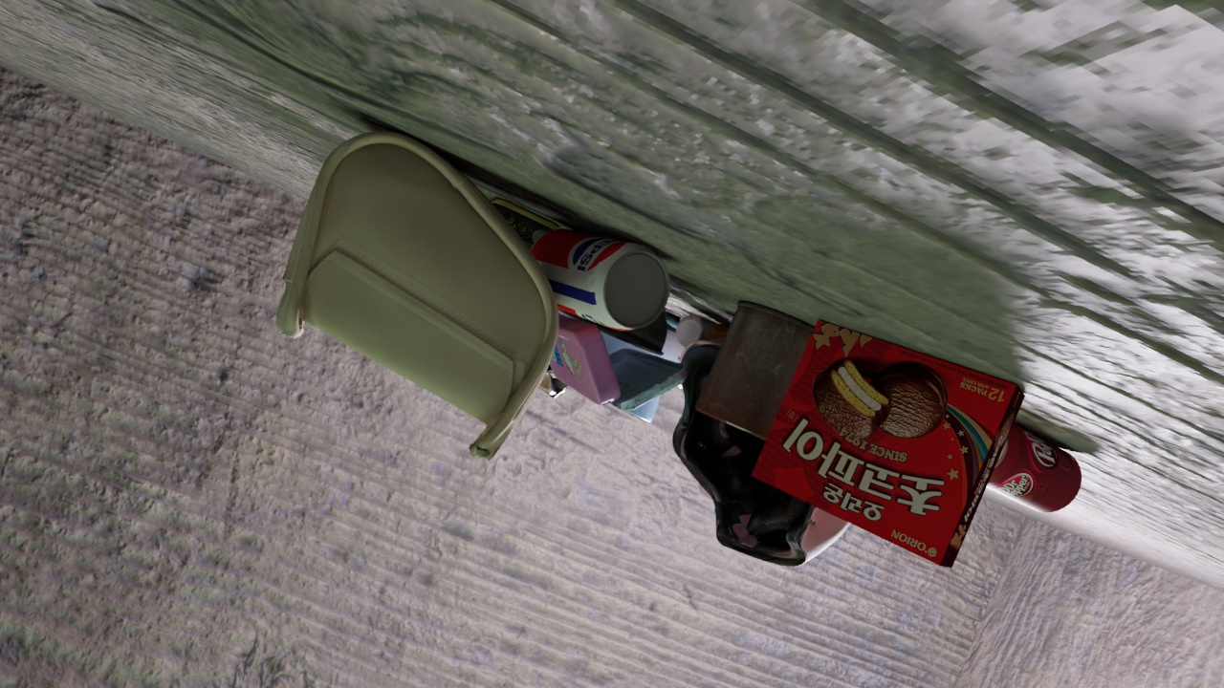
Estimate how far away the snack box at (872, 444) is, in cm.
65.0
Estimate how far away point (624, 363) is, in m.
0.834
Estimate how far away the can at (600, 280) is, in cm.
73.4
